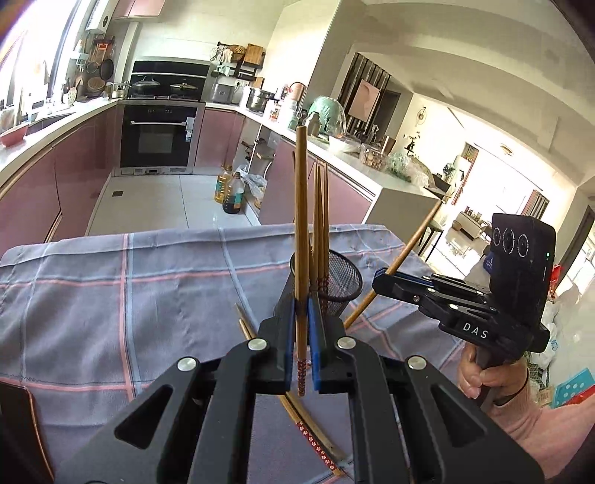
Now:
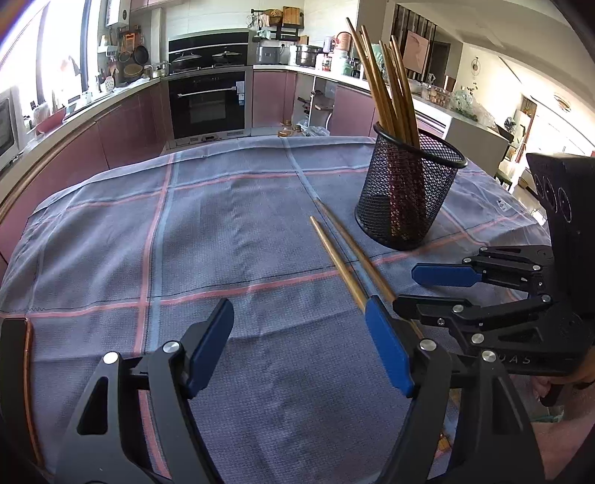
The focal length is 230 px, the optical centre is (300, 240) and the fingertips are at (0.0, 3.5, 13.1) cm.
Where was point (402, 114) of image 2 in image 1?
[319, 247]
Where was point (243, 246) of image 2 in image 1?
[192, 345]
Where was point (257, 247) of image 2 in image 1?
[202, 345]
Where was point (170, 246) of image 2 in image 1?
[139, 341]
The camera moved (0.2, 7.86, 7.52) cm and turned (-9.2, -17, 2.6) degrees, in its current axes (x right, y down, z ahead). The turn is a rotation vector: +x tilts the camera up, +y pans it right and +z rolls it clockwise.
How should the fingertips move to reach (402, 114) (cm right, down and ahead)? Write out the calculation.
Same point in image 1: (319, 247)
Lens distortion: too large to triangulate
Estimated depth ≈ 17.8 cm
Right of the camera ≈ 9.7 cm
Down from the camera ≈ -12.0 cm
From the fingertips = (right, down, depth) − fingertips = (9.7, -12.0, 17.8) − (0.0, 3.5, 13.1) = (9.7, -15.5, 4.7) cm
Is that point where the fingertips would close? no
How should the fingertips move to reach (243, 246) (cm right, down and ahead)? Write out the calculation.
Same point in image 1: (192, 345)
Lens distortion: too large to triangulate
Estimated depth ≈ 18.5 cm
Right of the camera = (x − centre x) × depth / focal length = (243 − 300) × 18.5 / 230 = -4.6 cm
Down from the camera = (y − centre y) × depth / focal length = (246 − 240) × 18.5 / 230 = 0.5 cm
From the fingertips = (right, down, depth) − fingertips = (-4.6, 0.5, 18.5) − (0.0, 3.5, 13.1) = (-4.6, -3.0, 5.4) cm
Is that point where the fingertips would close? no
